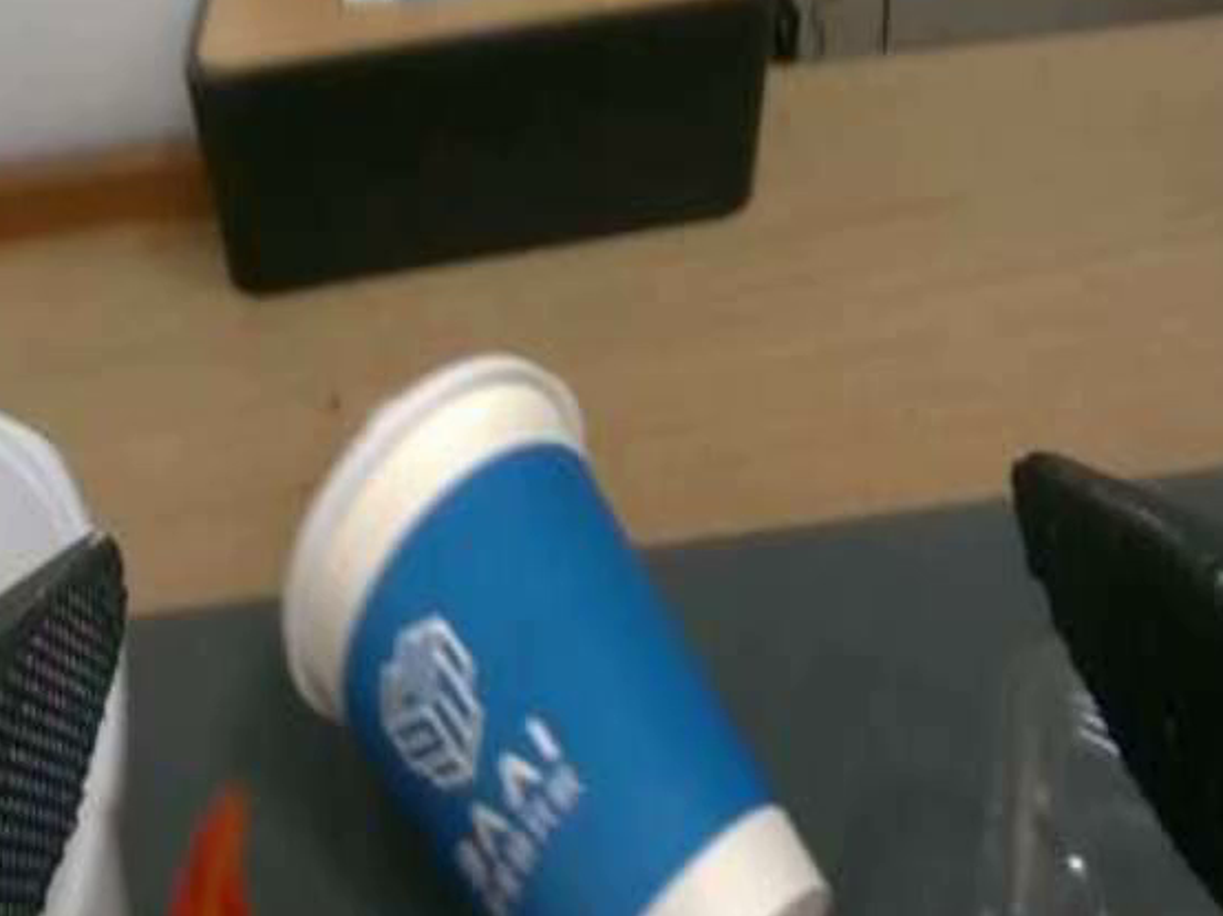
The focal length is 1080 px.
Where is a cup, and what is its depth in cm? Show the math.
Position in the image: (475, 616)
Edges: (411, 814), (697, 665)
Size in pixels = sqrt((697 - 411)^2 + (814 - 665)^2) = 322 px
Physical size: about 6.8 cm
Distance = focal length * physical size / size in pixels = 1080 * 6.8 / 322 = 22.8 cm
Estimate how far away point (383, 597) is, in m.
0.239
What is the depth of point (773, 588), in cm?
33.3
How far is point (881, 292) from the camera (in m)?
0.430
